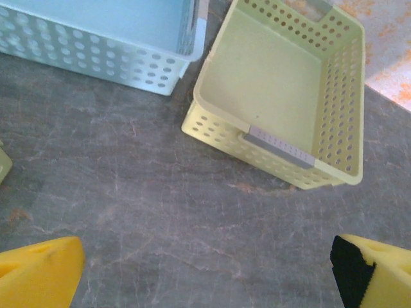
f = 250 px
farther of the blue basket at (96, 58) and the yellow-green basket at (334, 97): yellow-green basket
the spot at pixel (266, 12)–the blue basket at (96, 58) distance (centimeters): 30.8
depth order the spot at pixel (266, 12) vs the spot at pixel (235, 279) - farther: spot at pixel (266, 12)
